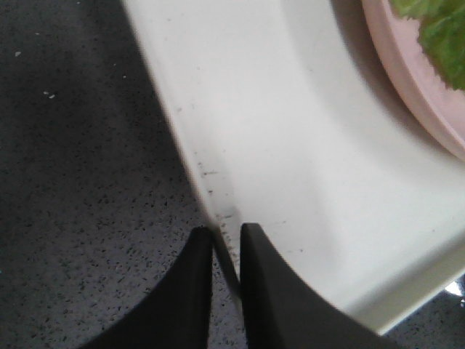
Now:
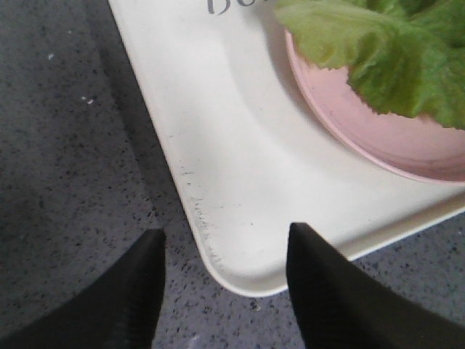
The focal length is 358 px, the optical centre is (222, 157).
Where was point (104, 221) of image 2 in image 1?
[56, 205]
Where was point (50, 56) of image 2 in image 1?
[17, 53]
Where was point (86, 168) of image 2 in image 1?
[42, 156]
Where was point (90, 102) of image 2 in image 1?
[51, 96]
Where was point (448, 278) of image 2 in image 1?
hidden
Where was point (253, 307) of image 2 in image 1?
hidden
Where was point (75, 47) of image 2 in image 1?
[41, 46]
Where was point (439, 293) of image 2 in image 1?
hidden
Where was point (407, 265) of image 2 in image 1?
hidden
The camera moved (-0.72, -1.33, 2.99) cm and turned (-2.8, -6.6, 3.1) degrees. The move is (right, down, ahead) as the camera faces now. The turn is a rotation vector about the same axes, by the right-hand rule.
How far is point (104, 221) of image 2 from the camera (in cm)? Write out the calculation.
In image 1: (56, 205)
Lens distortion: small
With the camera's turn undone = (56, 205) rotated by (2.8, 6.6, -3.1) degrees = (107, 193)
Disparity in y = 193 - 221 = -28 px
Pixels from centre = 193 - 157 = 36 px
Depth = (focal length * move down - pixels from centre * move ahead) / disparity = (358 * (-1.33) - 36 * 2.99) / (-28) = (-476.14 - 107.64) / (-28) = -583.78 / (-28) = 20.8 cm
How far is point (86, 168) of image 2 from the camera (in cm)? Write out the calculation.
In image 1: (42, 156)
Lens distortion: small
With the camera's turn undone = (42, 156) rotated by (2.8, 6.6, -3.1) degrees = (91, 147)
Disparity in y = 147 - 168 = -21 px
Pixels from centre = 147 - 157 = -10 px
Depth = (focal length * move down - pixels from centre * move ahead) / disparity = (358 * (-1.33) - (-10) * 2.99) / (-21) = (-476.14 - (-29.9)) / (-21) = -446.24 / (-21) = 21.2 cm
